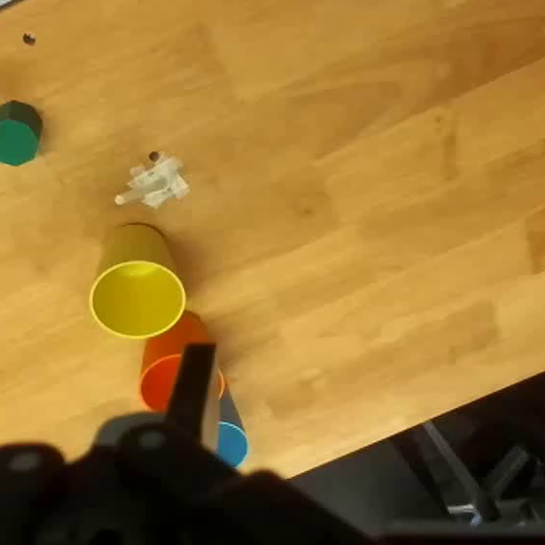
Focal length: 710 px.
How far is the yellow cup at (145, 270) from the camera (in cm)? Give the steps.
Real span ≈ 9.5 cm
Opposite edges: (125, 337), (157, 231)
Span in the image = √((157 - 125)² + (337 - 231)²) = 111 px
Distance = focal length × real span / span in the image = 710 × 9.5 / 111 = 60.8 cm
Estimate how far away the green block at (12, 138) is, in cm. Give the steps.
Real span ≈ 4.9 cm
Opposite edges: (5, 163), (23, 103)
Span in the image = √((23 - 5)² + (163 - 103)²) = 63 px
Distance = focal length × real span / span in the image = 710 × 4.9 / 63 = 55.2 cm
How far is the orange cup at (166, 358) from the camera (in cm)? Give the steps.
Real span ≈ 9.3 cm
Opposite edges: (141, 397), (196, 314)
Span in the image = √((196 - 141)² + (397 - 314)²) = 100 px
Distance = focal length × real span / span in the image = 710 × 9.3 / 100 = 66.0 cm
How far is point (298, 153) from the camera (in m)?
0.626
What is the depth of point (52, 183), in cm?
60.2
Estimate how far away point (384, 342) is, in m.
0.768
